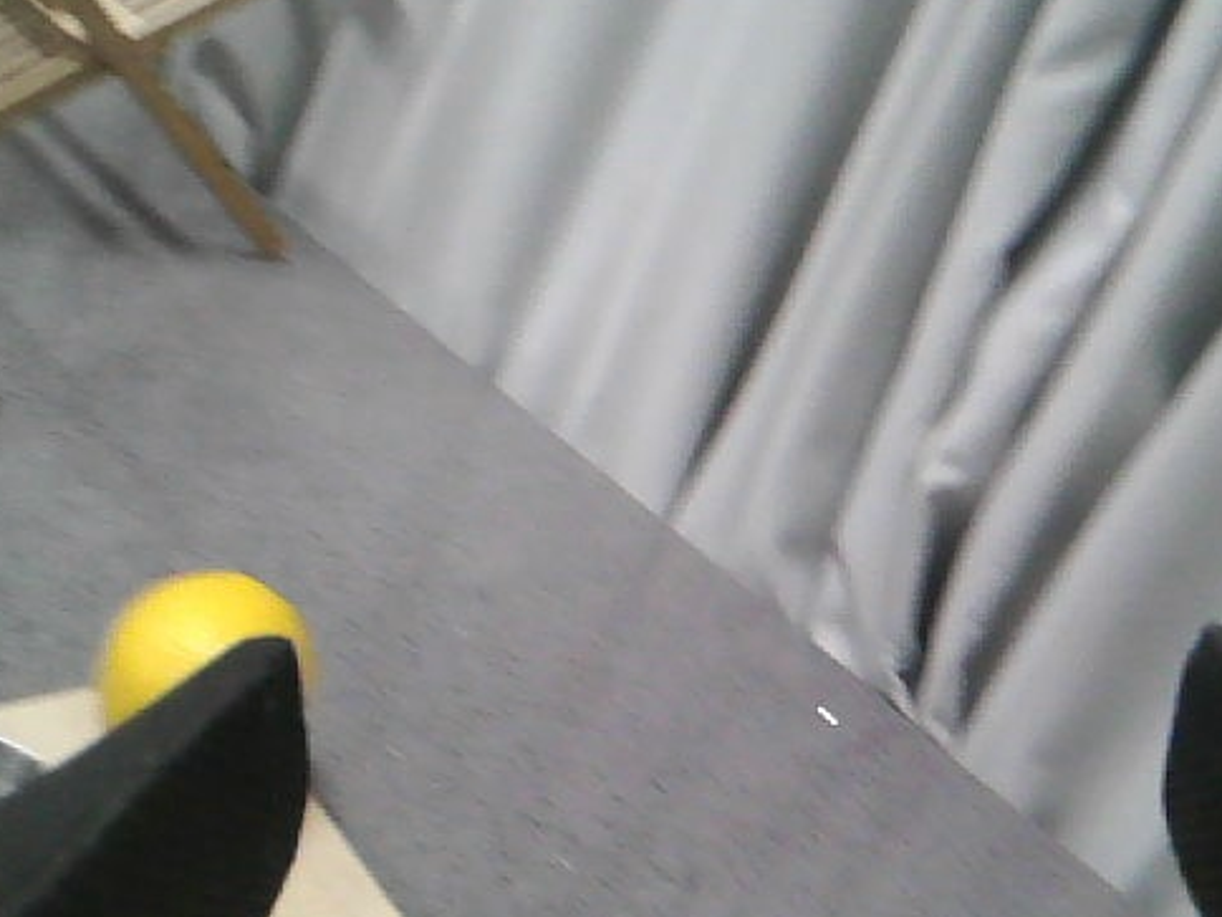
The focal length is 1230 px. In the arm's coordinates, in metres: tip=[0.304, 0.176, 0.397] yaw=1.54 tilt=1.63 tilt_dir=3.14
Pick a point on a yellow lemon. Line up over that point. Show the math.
Yellow lemon: pixel (180, 622)
Going straight down, the gripper lands: below the image
Offset right in the image ≈ -0.129 m
Offset up in the image ≈ 0.264 m
Image right, in the arm's axes = (cos(yaw), sin(yaw)) = (cos(1.54), sin(1.54)) = (0.031, 1.000)
Image up, in the arm's axes = (-sin(yaw), cos(yaw)) = (-1.000, 0.031)
Move = offset right × image right + offset up × image up = -0.129 × (0.031, 1.000) + 0.264 × (-1.000, 0.031) = (-0.268, -0.121) m
Goal = tip + move = (0.304, 0.176) + (-0.268, -0.121) = (0.036, 0.055) m
Distance to move = √((-0.268)² + (-0.121)²) = 0.294 m
Lined up to begin with (within 0.02 m)? 0.294 ≥ 0.02, so no
